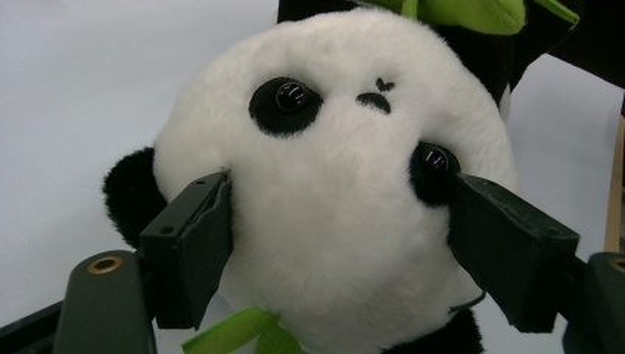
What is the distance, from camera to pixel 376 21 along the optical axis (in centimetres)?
10.3

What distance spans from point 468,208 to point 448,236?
0.012m

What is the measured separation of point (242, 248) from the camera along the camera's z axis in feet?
0.316

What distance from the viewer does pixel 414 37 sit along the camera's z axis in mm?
102

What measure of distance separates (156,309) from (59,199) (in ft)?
0.453

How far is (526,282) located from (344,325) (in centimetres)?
5.4

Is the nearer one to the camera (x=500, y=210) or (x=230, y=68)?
(x=500, y=210)

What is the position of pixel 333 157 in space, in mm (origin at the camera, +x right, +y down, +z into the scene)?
(6, -6, 94)

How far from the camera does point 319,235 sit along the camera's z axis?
0.094m

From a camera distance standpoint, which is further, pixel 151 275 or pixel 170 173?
pixel 170 173

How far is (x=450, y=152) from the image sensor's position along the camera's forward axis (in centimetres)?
9.3

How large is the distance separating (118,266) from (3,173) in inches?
6.36

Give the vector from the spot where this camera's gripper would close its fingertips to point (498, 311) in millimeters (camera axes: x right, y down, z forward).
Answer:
(93, 67, 62)

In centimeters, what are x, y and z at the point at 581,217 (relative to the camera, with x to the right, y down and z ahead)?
(20.6, 3.1, 24.3)

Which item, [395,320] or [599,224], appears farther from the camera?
[599,224]

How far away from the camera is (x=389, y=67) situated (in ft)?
0.326

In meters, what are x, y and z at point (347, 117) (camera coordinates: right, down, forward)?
(0.010, -0.018, 0.097)

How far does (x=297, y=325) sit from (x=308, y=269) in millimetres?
21

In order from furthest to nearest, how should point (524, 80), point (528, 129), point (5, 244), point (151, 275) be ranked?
1. point (524, 80)
2. point (528, 129)
3. point (5, 244)
4. point (151, 275)

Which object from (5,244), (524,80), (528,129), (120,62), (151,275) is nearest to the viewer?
(151,275)

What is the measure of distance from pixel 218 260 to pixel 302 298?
0.030 metres

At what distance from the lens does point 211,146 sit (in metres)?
0.094

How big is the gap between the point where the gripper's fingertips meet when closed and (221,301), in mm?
80

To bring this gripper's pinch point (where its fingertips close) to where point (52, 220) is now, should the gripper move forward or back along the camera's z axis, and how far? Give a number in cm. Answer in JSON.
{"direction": "forward", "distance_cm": 4.1}

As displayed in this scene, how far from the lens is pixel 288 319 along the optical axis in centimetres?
10.0

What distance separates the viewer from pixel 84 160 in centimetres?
18.1

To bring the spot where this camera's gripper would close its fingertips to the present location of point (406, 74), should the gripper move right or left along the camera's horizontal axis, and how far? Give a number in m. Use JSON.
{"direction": "right", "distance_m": 0.019}
